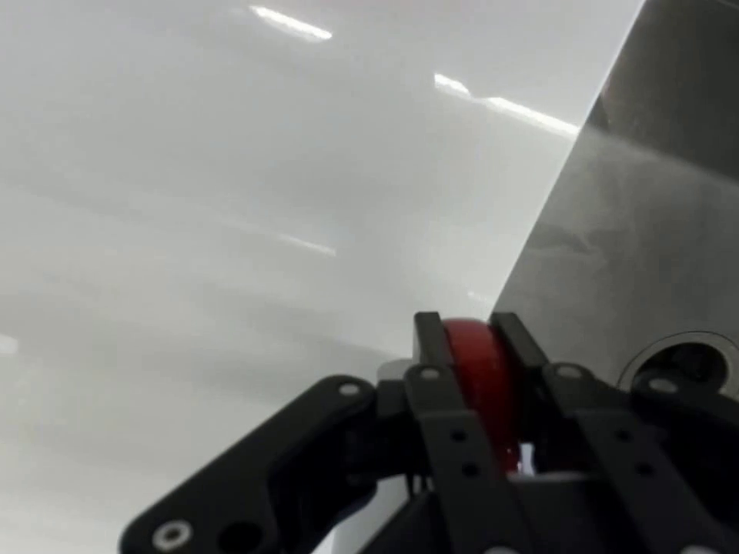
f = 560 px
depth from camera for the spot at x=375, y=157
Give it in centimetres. Approx. 23.6 centimetres
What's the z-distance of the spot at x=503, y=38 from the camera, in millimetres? Approx. 216 millimetres
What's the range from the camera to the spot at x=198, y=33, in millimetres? Approx. 212 millimetres
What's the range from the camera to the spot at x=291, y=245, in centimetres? Approx. 25.3 centimetres
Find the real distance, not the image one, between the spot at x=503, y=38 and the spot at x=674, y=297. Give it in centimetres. Approx. 34.1 centimetres
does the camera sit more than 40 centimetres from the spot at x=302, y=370 No
